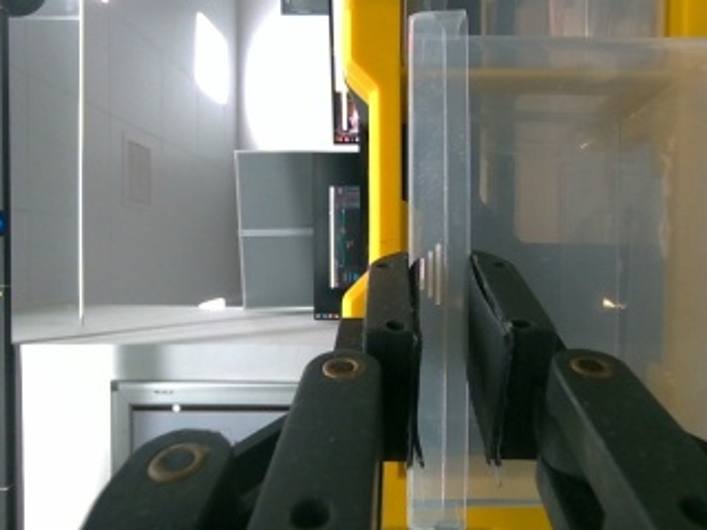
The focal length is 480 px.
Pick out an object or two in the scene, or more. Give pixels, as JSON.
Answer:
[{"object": "clear plastic drawer", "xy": [438, 166]}]

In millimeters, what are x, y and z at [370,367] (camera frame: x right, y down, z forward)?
(3, 15, 72)

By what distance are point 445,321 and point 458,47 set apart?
0.052 meters

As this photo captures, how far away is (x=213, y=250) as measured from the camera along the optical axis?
140.94 inches

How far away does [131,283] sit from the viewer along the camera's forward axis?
2.850 metres

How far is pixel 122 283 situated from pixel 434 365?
118.51 inches

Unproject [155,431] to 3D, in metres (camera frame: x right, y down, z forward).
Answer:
(-0.553, 0.469, 1.381)

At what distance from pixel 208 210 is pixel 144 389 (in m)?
2.340

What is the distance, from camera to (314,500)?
0.164 feet

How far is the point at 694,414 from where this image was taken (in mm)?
100

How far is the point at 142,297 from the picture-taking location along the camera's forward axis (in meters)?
2.926

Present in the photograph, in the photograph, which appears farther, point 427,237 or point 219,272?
point 219,272

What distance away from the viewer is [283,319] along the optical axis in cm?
191.2

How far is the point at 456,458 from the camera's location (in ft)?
0.282

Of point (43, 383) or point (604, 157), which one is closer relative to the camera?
point (604, 157)

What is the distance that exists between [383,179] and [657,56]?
0.072 meters

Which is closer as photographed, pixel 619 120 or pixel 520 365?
pixel 520 365

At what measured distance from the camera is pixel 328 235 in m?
1.771
